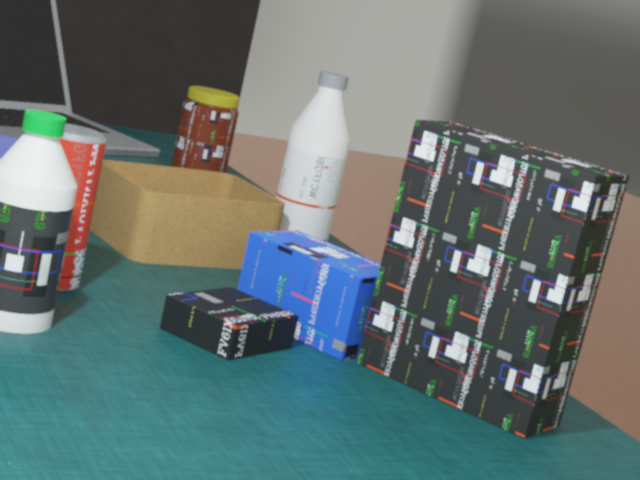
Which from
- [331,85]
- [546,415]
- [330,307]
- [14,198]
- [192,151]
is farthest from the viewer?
[192,151]

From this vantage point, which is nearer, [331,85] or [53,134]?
[53,134]

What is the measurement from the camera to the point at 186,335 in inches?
41.12

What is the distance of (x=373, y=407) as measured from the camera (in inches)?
39.04

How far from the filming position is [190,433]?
861 millimetres

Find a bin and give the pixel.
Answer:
(179,217)

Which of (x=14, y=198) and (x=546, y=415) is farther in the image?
(x=546, y=415)

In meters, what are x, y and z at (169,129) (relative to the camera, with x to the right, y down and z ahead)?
(-0.318, -0.234, 2.796)

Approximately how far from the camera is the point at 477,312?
3.341ft

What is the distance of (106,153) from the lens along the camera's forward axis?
5.624 feet

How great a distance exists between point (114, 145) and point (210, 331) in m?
0.755

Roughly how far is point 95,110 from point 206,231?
4.957 feet

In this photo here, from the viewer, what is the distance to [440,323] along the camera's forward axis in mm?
1039

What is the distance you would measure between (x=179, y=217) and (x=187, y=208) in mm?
11

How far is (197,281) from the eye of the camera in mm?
1224

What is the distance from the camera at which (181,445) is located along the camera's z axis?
2.750 ft

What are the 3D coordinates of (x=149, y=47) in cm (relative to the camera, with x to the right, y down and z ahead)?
(-35.1, -39.7, 272.5)

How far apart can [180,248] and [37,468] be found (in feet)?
1.700
